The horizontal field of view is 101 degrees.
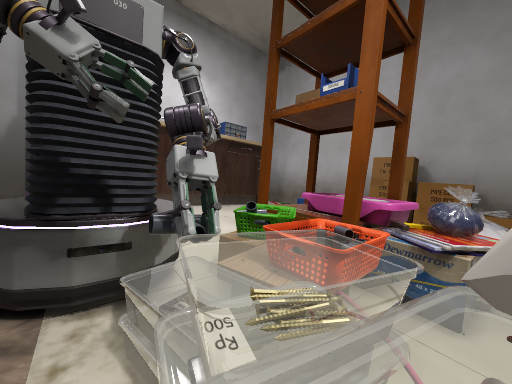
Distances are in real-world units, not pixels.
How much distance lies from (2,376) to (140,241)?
1.085ft

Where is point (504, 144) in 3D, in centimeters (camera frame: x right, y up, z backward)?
(205.9, 39.4, -174.5)

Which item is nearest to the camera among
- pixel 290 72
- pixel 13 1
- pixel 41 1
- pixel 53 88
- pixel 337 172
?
pixel 13 1

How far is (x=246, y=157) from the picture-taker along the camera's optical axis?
9.621 feet

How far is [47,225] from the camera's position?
1.643 feet

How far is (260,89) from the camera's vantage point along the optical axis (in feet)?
12.12

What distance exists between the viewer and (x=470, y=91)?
190.6 centimetres

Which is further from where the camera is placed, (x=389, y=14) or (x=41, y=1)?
(x=389, y=14)

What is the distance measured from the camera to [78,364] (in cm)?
41.8

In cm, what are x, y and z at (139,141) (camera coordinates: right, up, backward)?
(-32.9, 14.2, -59.4)

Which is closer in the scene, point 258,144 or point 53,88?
point 53,88

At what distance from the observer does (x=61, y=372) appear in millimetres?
399

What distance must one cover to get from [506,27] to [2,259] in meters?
3.33

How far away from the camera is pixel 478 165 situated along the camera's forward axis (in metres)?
1.86

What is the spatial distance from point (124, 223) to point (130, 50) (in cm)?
47.1

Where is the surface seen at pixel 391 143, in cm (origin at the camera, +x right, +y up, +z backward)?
(153.7, 55.0, -238.9)

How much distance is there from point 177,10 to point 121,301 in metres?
3.46

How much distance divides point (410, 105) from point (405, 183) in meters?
1.18

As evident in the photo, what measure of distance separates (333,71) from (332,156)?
1.61 metres

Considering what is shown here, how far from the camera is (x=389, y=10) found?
2.958 feet

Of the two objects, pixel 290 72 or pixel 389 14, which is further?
pixel 290 72

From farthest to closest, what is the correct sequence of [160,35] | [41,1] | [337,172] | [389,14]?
1. [337,172]
2. [389,14]
3. [160,35]
4. [41,1]

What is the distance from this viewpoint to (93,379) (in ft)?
1.28
